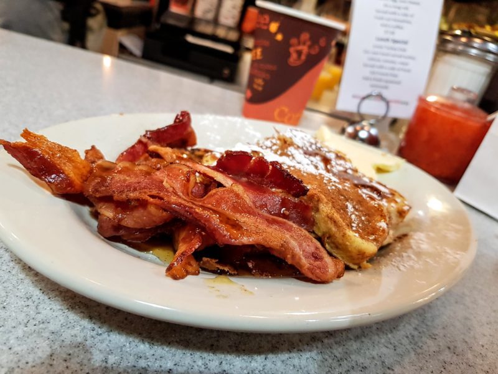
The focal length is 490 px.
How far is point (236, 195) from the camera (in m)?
0.283
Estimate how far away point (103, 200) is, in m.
0.284
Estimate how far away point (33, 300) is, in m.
0.262
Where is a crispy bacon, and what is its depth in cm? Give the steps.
Location: (221, 215)
Edges: (89, 179), (343, 265)
Apparent span = √((343 − 89)² + (265 − 179)²) = 268 px
True span ≈ 15.0 cm
Depth = focal length × true span / apparent span = 490 × 15.0 / 268 = 27.4 cm
